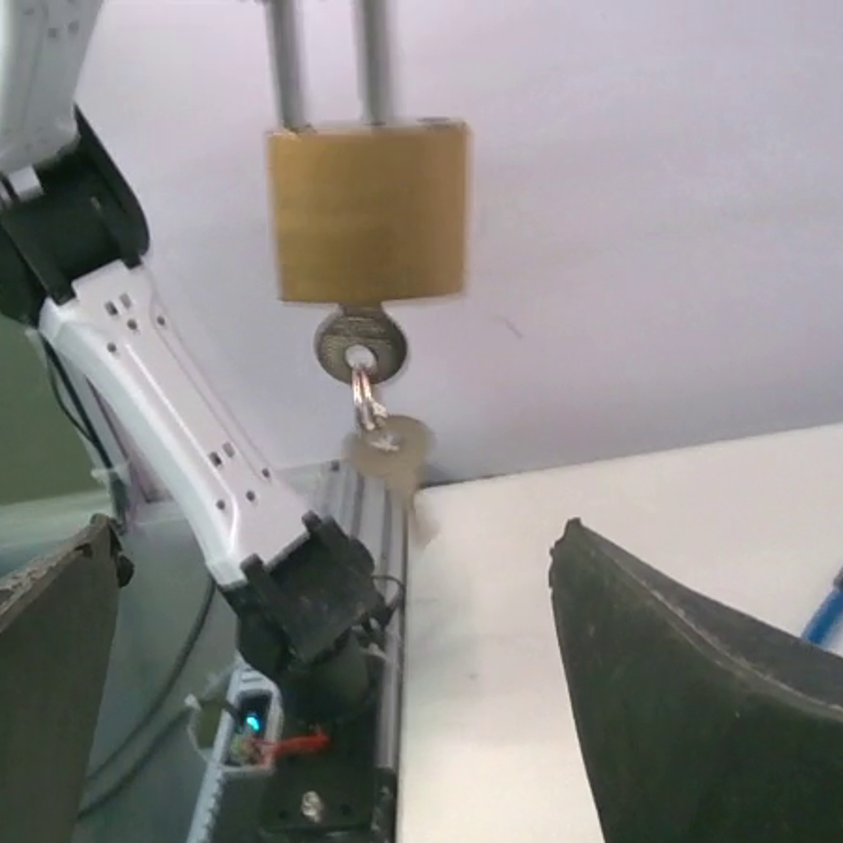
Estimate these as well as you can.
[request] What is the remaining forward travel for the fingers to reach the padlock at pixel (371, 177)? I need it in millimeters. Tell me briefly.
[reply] Still 29 mm.
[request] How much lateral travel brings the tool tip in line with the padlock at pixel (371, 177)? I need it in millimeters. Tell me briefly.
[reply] About 5 mm right, I think.
